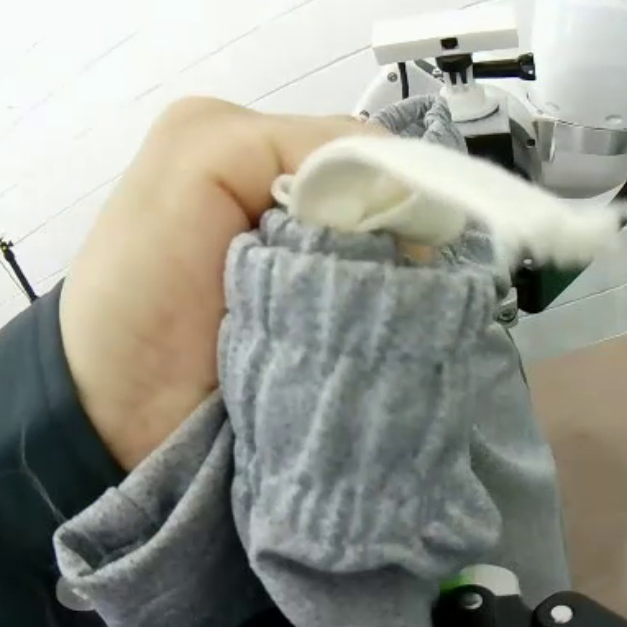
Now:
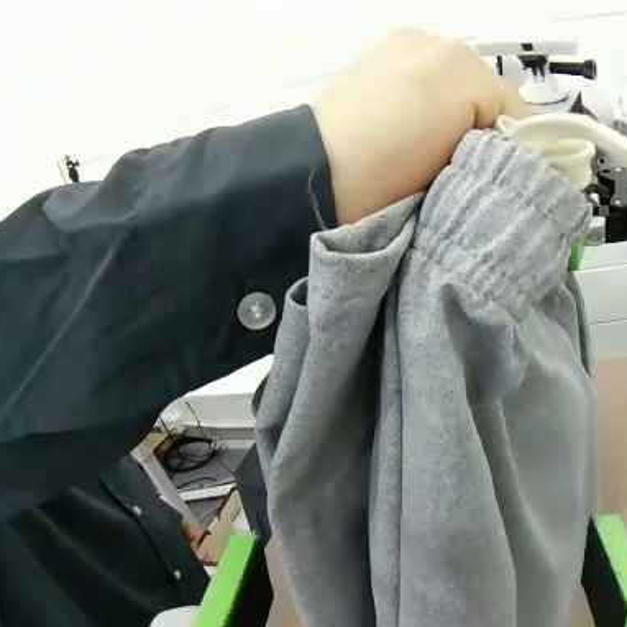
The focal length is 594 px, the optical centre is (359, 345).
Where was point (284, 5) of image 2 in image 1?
[190, 44]
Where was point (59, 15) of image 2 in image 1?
out of view
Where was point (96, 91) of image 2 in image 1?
[18, 166]
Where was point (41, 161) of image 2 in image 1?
out of view
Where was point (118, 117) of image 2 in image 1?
[45, 188]
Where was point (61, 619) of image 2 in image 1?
out of view
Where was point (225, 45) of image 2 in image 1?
[138, 95]
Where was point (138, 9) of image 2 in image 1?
[45, 75]
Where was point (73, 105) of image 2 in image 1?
out of view
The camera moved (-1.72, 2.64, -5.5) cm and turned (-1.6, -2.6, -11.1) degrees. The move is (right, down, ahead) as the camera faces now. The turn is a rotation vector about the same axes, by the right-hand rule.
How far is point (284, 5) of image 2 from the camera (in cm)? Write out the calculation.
Same point in image 1: (190, 44)
Lens distortion: too large to triangulate
Estimated depth ~ 162.1 cm
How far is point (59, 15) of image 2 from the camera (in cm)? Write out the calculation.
Same point in image 1: out of view, so can't triangulate
Estimated depth ~ 176.4 cm
